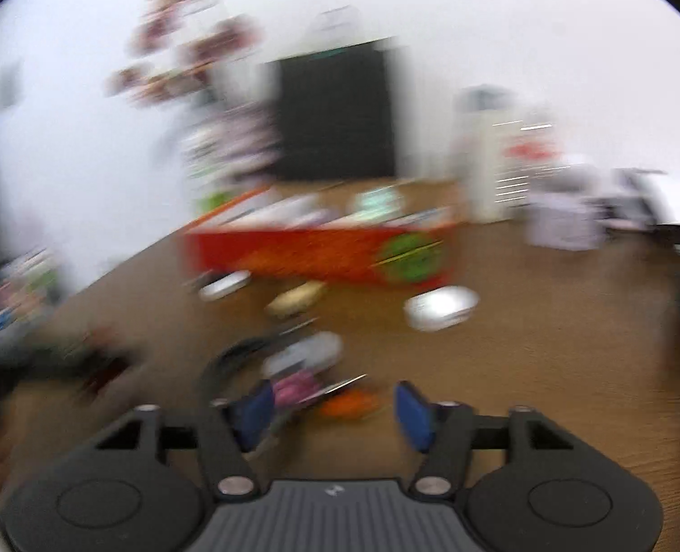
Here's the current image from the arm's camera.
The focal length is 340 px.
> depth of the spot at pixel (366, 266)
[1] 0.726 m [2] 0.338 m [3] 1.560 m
[2]
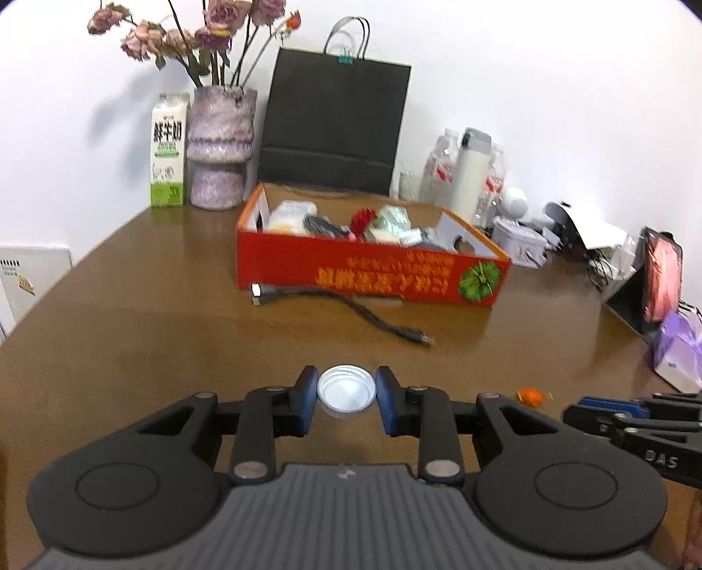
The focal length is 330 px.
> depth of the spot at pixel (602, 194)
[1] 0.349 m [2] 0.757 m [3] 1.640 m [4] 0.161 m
[2]
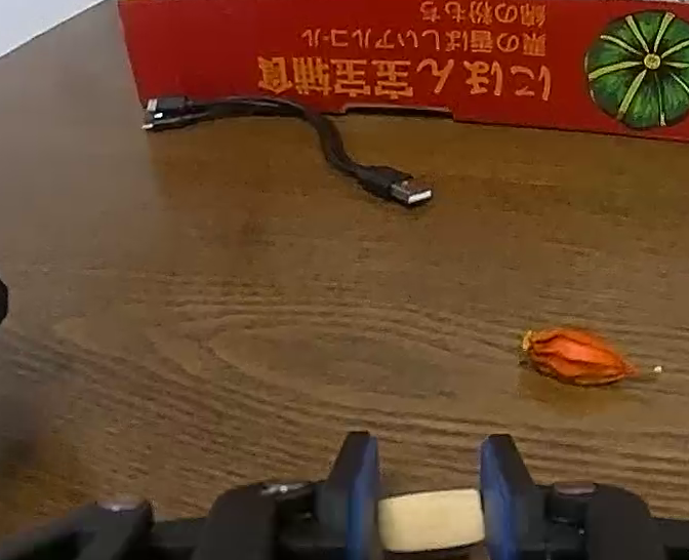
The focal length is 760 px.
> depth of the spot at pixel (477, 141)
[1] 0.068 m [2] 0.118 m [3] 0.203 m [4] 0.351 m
[4]
